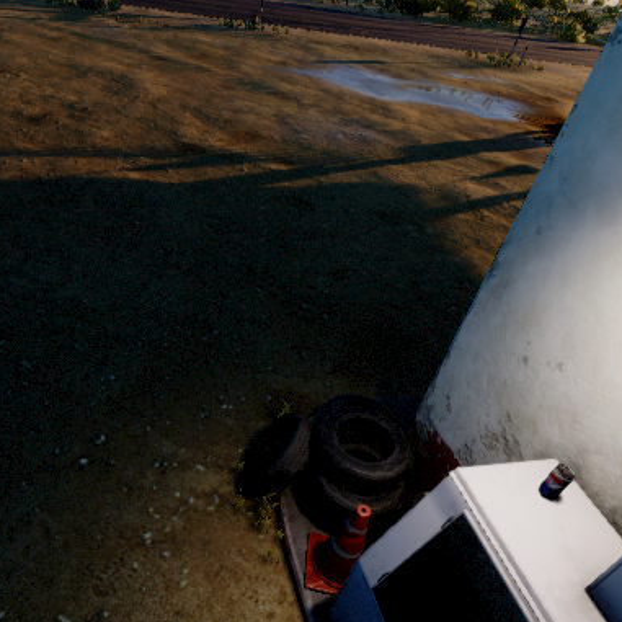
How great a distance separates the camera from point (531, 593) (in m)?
2.21

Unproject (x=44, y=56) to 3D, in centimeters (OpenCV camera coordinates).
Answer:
(-718, -683, 1360)

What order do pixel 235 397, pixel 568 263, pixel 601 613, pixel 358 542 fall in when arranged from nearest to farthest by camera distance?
pixel 601 613 → pixel 568 263 → pixel 358 542 → pixel 235 397

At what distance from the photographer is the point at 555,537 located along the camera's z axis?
246cm

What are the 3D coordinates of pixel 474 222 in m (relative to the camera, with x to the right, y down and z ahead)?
(2.85, -1.56, 9.95)

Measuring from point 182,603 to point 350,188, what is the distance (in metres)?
8.18

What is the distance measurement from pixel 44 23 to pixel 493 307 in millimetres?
18831

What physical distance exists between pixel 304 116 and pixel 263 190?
4.87 metres

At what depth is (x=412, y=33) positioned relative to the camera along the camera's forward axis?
93.7ft

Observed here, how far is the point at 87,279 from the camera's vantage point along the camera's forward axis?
20.1 feet

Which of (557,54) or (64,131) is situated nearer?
(64,131)

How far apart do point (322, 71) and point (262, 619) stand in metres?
18.0

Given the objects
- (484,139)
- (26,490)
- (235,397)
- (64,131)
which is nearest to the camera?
(26,490)

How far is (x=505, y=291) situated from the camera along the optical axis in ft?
10.8

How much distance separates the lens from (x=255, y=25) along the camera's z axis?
21370mm

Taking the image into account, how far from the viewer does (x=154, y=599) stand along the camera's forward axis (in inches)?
128

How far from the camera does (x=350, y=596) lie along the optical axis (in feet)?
10.1

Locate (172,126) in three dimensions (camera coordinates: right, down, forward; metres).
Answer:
(-3.02, -3.94, 11.13)

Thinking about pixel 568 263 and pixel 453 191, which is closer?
pixel 568 263

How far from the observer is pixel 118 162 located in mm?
9160

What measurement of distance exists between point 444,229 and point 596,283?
6938 mm

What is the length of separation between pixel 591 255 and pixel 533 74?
2557 centimetres
